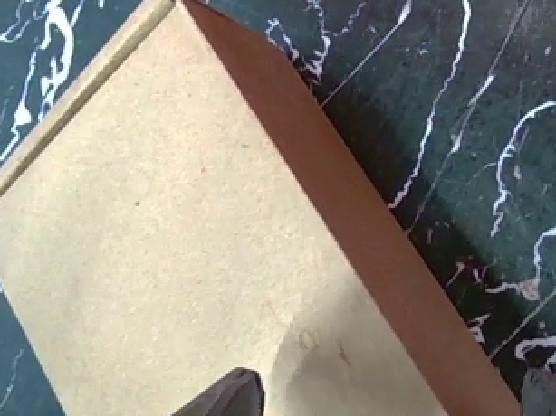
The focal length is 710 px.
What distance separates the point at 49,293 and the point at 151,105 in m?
0.058

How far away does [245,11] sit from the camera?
0.240 metres

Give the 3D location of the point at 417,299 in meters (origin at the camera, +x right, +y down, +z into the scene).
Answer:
(0.034, 0.022, 0.172)

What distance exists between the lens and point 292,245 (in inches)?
6.36

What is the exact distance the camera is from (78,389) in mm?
192

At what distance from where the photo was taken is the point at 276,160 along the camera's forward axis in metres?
0.166

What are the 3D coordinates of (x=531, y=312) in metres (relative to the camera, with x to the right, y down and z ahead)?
(0.067, 0.027, 0.180)

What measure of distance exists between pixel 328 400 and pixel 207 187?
0.193ft

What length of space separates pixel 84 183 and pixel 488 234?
10.8 cm

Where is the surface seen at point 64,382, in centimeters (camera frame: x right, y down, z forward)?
(-5.6, 4.7, 19.5)

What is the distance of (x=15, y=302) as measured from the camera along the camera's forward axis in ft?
0.682

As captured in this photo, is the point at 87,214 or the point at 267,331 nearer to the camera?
the point at 267,331

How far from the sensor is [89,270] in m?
0.194

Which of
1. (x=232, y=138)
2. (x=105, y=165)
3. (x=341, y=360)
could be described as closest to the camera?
(x=341, y=360)

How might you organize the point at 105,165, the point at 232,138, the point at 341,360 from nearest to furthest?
the point at 341,360, the point at 232,138, the point at 105,165

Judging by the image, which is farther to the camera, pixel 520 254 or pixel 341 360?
pixel 520 254

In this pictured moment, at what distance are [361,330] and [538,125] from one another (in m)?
0.079

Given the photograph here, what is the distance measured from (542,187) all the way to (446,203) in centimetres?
2.7

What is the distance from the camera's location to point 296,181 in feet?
0.536

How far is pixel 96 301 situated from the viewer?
7.53 inches

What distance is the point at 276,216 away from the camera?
0.541ft

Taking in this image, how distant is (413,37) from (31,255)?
12.2cm

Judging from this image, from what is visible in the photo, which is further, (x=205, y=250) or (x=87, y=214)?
(x=87, y=214)
